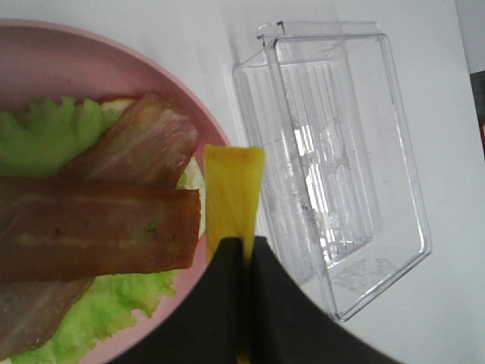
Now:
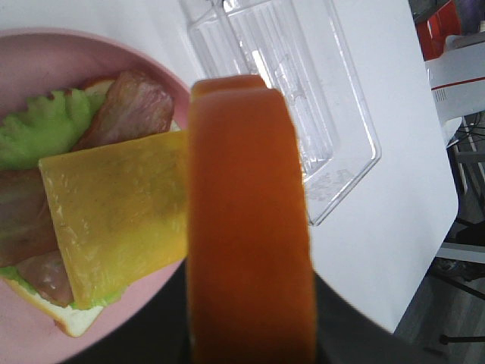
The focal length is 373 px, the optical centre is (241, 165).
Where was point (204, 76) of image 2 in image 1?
[240, 122]
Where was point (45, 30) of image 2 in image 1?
[73, 31]
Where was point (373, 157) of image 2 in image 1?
[421, 250]
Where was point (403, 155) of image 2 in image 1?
[453, 256]
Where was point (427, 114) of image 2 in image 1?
[484, 215]
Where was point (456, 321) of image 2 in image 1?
out of view
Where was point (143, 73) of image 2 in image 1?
[172, 99]
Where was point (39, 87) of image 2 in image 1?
[54, 93]
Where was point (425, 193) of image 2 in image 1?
[474, 307]
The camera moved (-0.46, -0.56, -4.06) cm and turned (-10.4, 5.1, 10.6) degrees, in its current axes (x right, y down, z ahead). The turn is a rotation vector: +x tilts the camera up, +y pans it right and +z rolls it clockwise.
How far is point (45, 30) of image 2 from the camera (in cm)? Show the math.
Match in image 1: (73, 31)
Lens distortion: small
Corrected for the turn = (73, 31) rotated by (10.4, -5.1, -10.6) degrees = (-17, -18)
Disparity in x = -17 - 45 = -62 px
Pixels from centre = -17 - 241 = -258 px
Depth = (focal length * move right - pixels from centre * move ahead) / disparity = (373 * (-0.46) - (-258) * (-4.06)) / (-62) = (-171.58 - 1047.48) / (-62) = -1219.06 / (-62) = 19.7 cm
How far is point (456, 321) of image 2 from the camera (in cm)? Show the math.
Match in image 1: out of view, so can't triangulate
Estimated depth: about 304.7 cm
